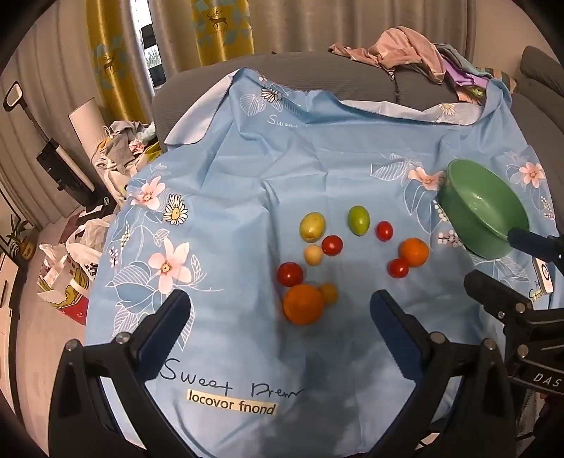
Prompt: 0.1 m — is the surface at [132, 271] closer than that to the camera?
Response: Nope.

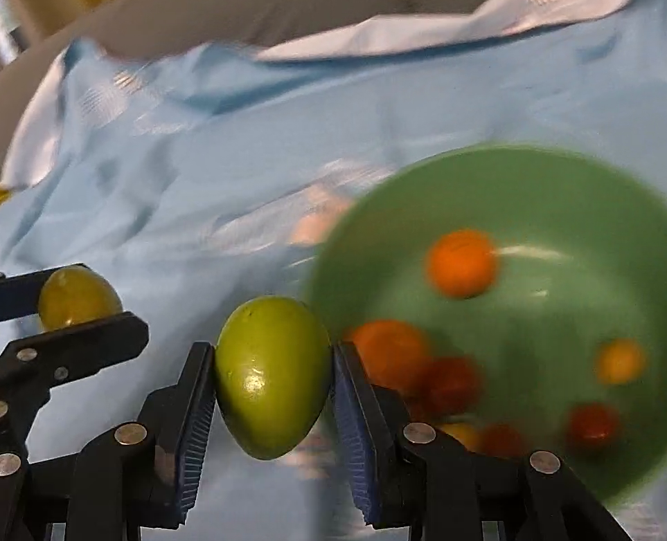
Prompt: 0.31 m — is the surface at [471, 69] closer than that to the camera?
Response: Nope.

